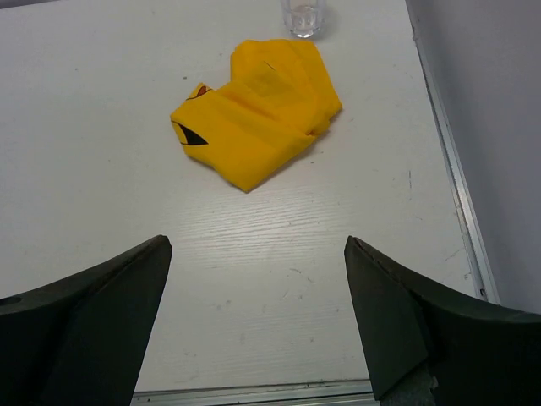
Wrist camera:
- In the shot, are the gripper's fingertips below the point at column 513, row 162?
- yes
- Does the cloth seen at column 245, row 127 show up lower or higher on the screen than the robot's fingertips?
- higher
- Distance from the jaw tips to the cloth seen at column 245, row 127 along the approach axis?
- roughly 32.4 cm
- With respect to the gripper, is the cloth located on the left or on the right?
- left
